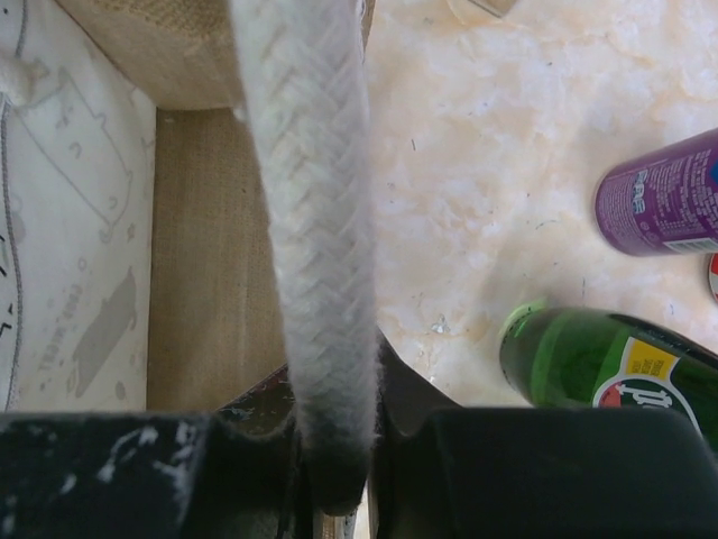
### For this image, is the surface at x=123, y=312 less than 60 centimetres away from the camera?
Yes

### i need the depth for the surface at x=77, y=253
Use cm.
18.4 centimetres

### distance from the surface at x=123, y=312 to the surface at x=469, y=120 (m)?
0.239 metres

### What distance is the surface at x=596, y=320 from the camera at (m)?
0.219 metres

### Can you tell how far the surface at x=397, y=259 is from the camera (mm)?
282 millimetres

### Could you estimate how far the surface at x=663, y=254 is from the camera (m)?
0.263 metres

